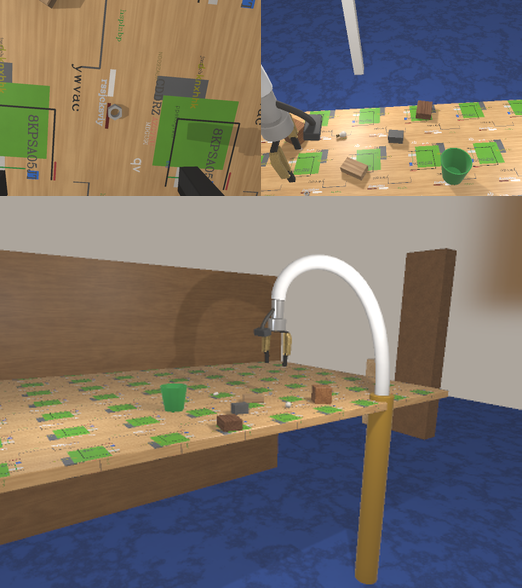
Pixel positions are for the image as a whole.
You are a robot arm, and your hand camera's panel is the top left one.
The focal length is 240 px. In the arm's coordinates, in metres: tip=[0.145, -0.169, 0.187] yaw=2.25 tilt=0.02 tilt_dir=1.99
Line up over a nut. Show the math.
Nut: pixel (117, 115)
Spot straight below the gripper: (90, 110)
Gap right in the image ≈ 0.026 m
Gap up in the image ≈ -0.004 m
Image right, in the arm's axes = (cos(yaw), sin(yaw)) = (cos(2.25), sin(2.25)) = (-0.628, 0.778)
Image up, in the arm's axes = (-sin(yaw), cos(yaw)) = (-0.778, -0.628)
Move = gap right × image right + gap up × image up = 0.026 × (-0.628, 0.778) + (-0.004) × (-0.778, -0.628) = (-0.013, 0.023) m
Target = tip + move = (0.145, -0.169) + (-0.013, 0.023) = (0.132, -0.146) m
Length of the move = √((-0.013)² + 0.023²) = 0.026 m
Lined up already (within 0.02 m)? 0.026 ≥ 0.02, so no
